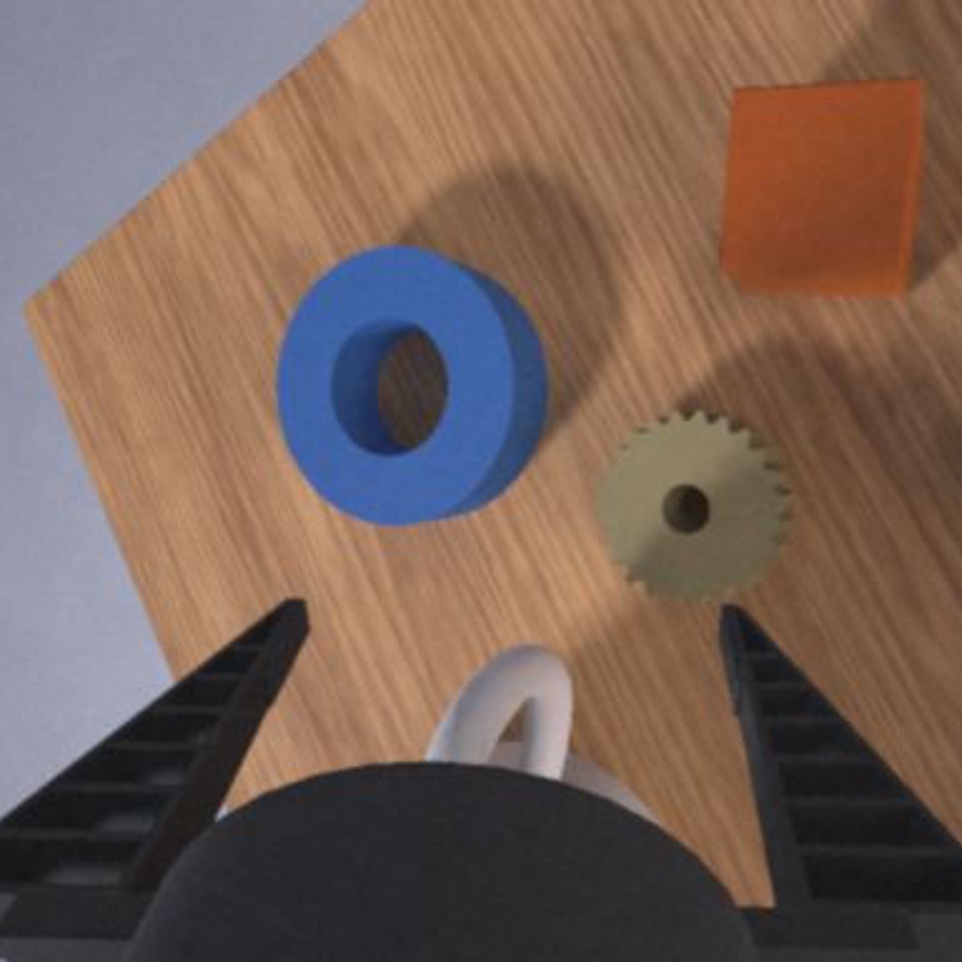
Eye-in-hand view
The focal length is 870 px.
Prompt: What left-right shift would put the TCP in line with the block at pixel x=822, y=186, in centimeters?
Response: 5.4 cm to the right

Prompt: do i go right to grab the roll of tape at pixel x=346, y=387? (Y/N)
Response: N

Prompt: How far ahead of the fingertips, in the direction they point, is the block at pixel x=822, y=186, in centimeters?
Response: 2.5 cm

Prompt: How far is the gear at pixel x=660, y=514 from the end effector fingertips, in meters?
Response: 0.039 m

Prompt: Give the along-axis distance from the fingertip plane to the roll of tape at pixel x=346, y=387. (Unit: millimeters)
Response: 65 mm

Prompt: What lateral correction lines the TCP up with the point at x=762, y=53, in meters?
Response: 0.050 m to the right

